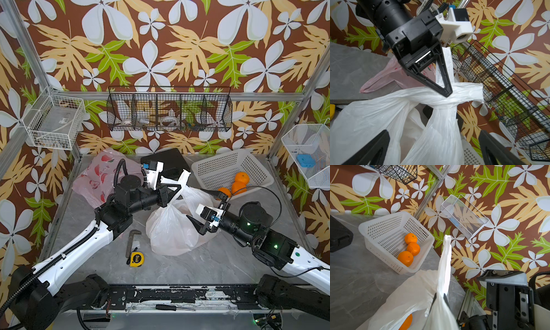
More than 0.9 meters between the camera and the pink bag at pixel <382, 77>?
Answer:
No
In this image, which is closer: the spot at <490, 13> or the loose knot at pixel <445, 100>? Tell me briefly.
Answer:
The loose knot at pixel <445, 100>, I think.
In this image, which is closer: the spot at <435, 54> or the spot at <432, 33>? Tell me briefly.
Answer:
The spot at <432, 33> is the nearer one.
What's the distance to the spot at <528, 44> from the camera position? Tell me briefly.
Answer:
Roughly 0.480 meters.
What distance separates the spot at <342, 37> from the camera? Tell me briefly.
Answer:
Around 0.477 meters.
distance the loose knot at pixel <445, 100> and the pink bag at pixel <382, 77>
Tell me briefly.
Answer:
That's roughly 0.405 meters.
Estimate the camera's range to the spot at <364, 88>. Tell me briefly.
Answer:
0.371 meters or so.
